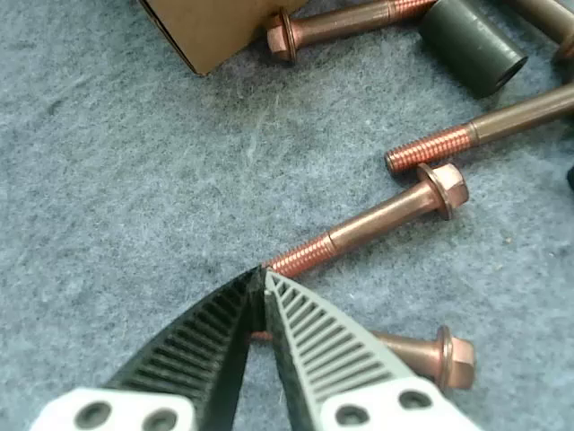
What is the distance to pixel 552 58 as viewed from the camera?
0.14 meters

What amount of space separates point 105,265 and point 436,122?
0.436 ft

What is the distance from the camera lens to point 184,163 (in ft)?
0.51

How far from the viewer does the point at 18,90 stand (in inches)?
6.93

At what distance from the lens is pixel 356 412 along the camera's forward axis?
2.95 inches

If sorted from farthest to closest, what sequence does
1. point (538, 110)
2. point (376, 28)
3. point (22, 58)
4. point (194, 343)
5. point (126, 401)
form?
point (22, 58), point (376, 28), point (538, 110), point (194, 343), point (126, 401)

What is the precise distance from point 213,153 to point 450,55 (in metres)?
0.09

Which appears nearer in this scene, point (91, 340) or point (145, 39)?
point (91, 340)

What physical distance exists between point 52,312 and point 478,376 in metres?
0.15

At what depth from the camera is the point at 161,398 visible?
0.07 m

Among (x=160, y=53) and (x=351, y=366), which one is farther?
(x=160, y=53)

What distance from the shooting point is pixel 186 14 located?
127mm

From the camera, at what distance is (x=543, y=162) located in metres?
0.14

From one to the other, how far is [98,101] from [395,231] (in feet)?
0.43

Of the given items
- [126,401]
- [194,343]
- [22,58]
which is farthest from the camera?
[22,58]

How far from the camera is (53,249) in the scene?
0.16 meters

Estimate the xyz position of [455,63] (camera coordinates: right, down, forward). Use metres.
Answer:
(0.058, -0.052, 0.140)

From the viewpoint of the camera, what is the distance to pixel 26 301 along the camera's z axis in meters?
0.16

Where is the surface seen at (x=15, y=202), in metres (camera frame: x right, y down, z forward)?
(-0.111, -0.005, 0.166)

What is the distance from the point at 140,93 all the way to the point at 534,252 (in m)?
0.16

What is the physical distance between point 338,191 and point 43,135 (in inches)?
4.93

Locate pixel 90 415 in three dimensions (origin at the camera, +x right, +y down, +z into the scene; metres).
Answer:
(-0.036, 0.036, 0.074)

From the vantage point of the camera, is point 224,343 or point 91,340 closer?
point 224,343
